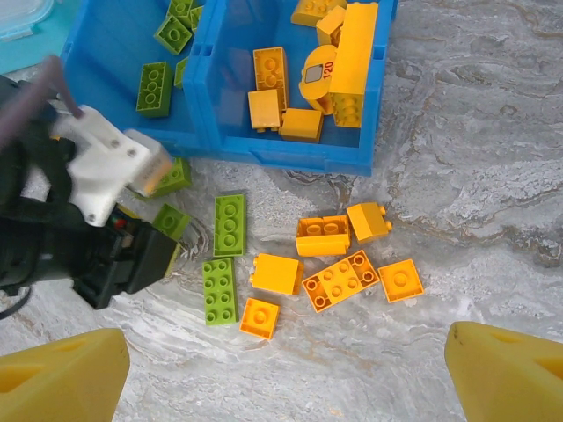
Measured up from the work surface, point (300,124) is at 2.0 centimetres.
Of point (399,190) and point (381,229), point (381,229) is higher.
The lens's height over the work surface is 33.7 centimetres.
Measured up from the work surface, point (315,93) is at 3.9 centimetres.
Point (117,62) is 6.0 centimetres above the work surface.
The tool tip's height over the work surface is 24.0 centimetres.
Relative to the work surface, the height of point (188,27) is 1.6 centimetres.
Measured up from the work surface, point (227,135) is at 5.4 centimetres.
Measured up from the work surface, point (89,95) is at 7.9 centimetres.
